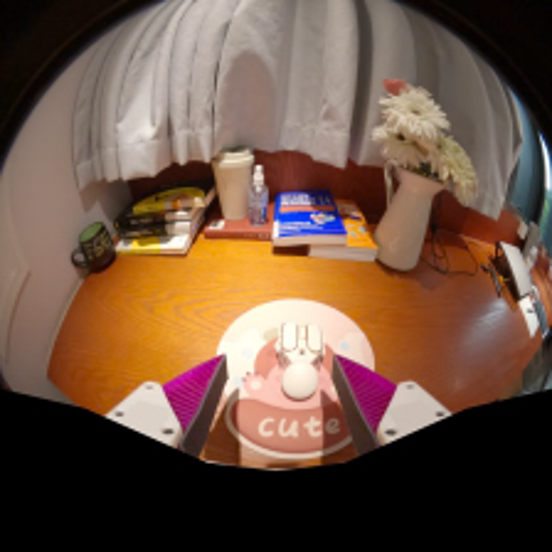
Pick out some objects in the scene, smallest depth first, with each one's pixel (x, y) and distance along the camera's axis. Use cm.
1. white ball: [299, 380]; 23.9 cm
2. white flower: [395, 146]; 26.1 cm
3. white vase: [400, 235]; 38.2 cm
4. white paper cup: [232, 168]; 39.0 cm
5. clear spray bottle: [257, 190]; 41.5 cm
6. orange book: [361, 245]; 41.9 cm
7. blue book: [301, 218]; 45.3 cm
8. red book: [218, 227]; 46.9 cm

